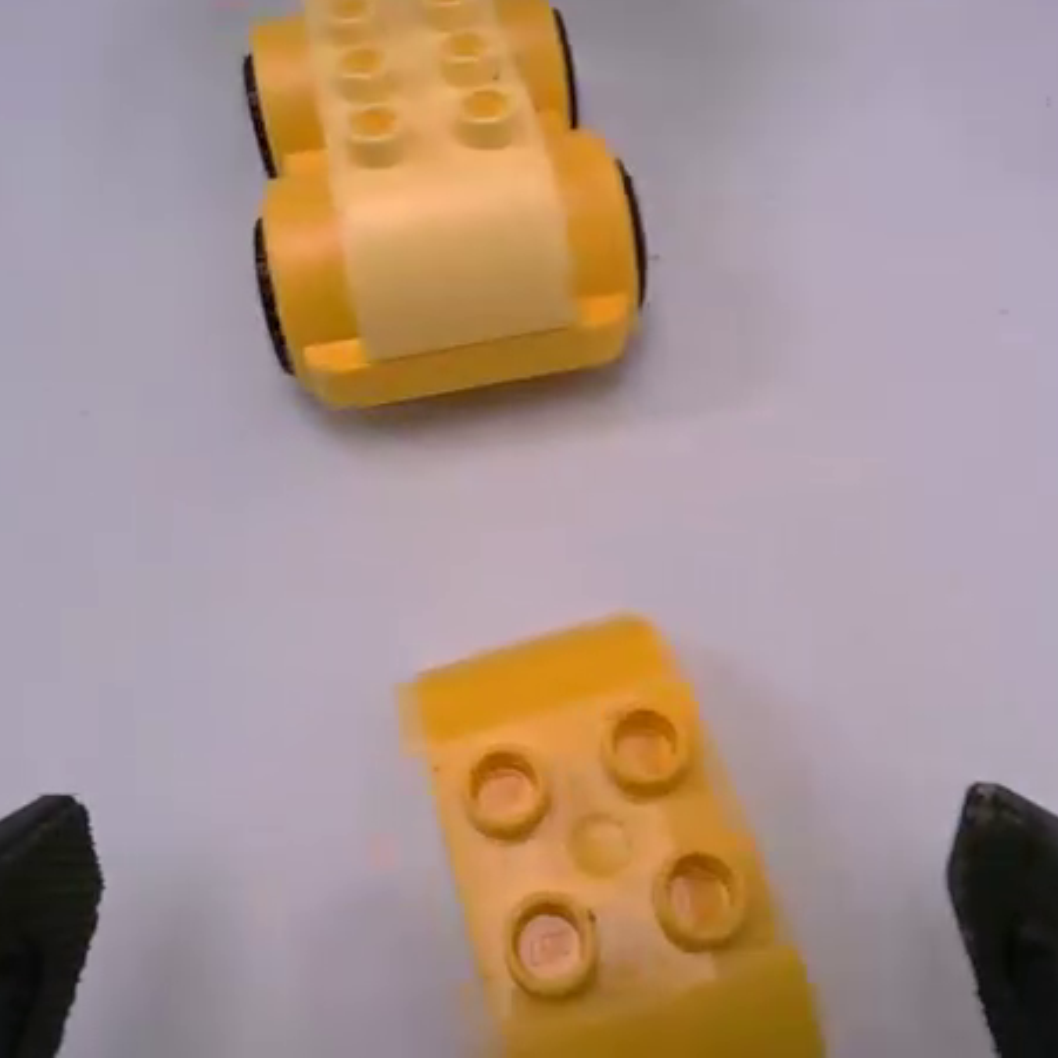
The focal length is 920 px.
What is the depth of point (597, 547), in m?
0.143
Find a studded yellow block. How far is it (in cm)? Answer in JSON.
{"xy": [622, 923], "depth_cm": 9.1}
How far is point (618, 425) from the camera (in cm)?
15.5
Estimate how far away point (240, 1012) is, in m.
0.110
